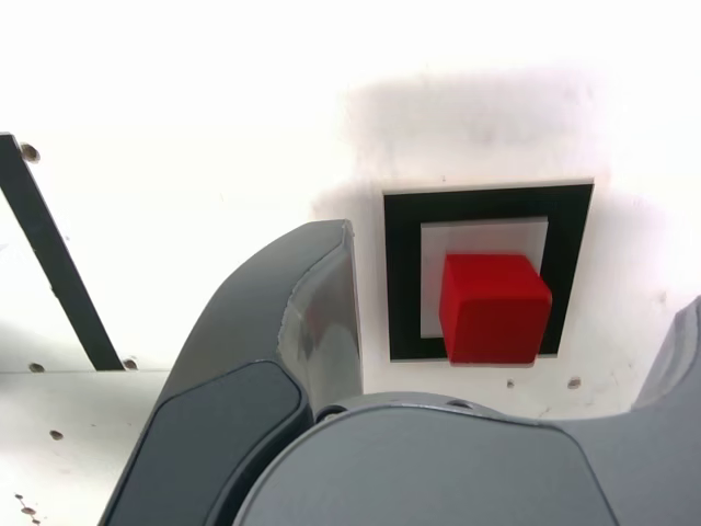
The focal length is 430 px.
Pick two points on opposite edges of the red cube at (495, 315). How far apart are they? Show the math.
True size: about 5.3 cm
Opposite edges: (495, 254), (495, 363)
Size in pixels = 363 - 254 = 109 px
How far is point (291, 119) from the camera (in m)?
0.189
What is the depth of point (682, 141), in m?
0.185
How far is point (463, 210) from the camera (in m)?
0.206
